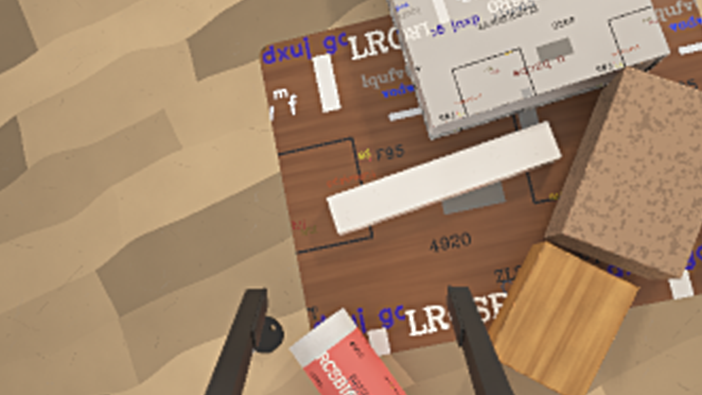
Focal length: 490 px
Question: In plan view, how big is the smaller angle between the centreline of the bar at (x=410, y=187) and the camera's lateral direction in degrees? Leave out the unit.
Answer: 18

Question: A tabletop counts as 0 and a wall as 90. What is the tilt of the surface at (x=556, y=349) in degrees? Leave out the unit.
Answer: 0

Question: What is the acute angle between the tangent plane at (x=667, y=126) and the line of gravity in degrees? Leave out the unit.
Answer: 90

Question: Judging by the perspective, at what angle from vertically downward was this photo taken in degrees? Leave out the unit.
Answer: 11

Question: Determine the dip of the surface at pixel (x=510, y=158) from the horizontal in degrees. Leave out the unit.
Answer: 0

